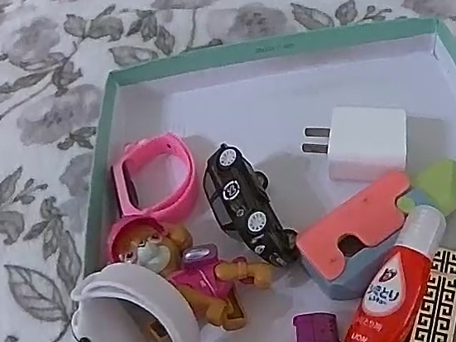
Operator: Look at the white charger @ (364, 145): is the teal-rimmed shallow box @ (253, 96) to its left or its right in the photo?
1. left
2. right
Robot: 1
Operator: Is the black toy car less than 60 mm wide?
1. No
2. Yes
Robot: 2
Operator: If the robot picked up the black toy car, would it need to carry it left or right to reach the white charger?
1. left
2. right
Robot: 2
